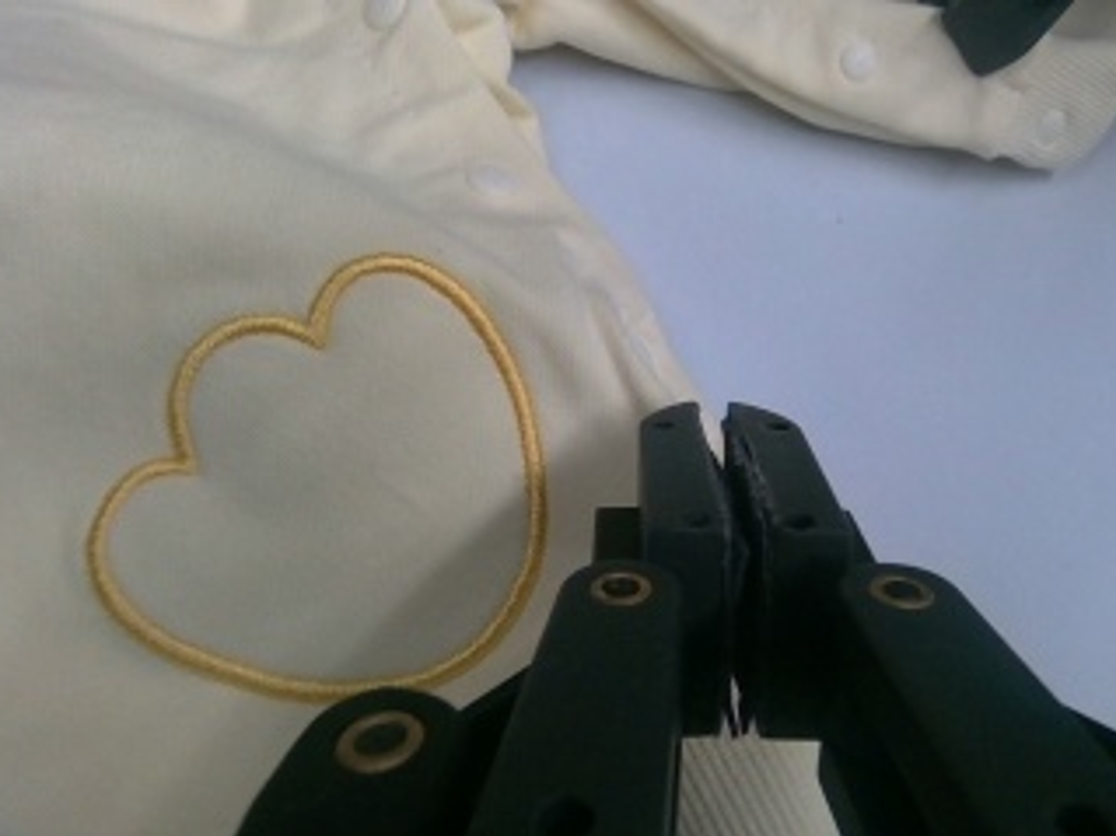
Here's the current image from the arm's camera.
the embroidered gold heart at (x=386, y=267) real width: 6 cm
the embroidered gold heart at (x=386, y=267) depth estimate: 13 cm
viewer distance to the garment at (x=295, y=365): 12 cm
